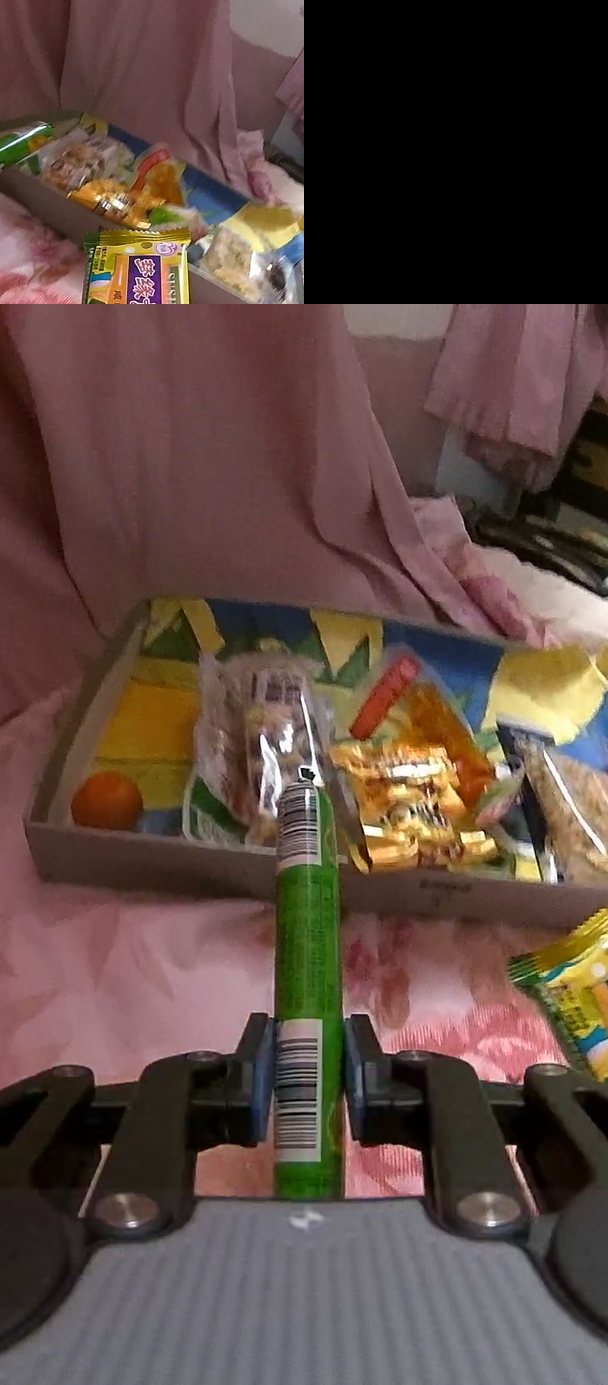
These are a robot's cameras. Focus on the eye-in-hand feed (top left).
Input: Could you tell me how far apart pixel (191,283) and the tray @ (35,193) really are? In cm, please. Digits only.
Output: 14.5
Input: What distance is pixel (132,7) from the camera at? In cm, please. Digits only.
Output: 57.7
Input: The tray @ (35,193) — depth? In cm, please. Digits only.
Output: 28.3
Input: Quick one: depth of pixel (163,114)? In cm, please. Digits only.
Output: 62.1
